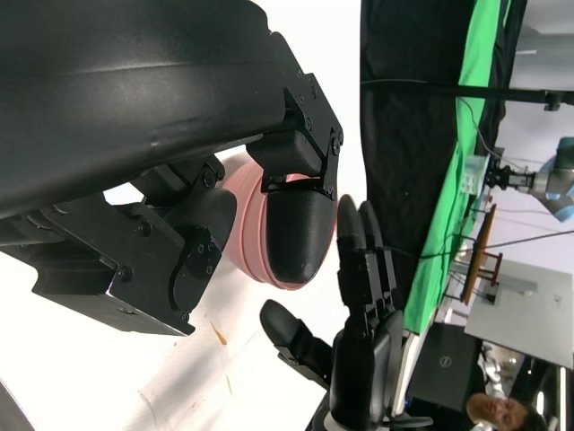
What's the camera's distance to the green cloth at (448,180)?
About 889 mm
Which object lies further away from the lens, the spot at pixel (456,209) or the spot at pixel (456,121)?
The spot at pixel (456,209)
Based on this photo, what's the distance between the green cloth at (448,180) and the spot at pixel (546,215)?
About 1407 mm
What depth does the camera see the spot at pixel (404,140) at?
About 881 mm
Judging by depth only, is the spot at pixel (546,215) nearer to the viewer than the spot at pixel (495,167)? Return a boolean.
False
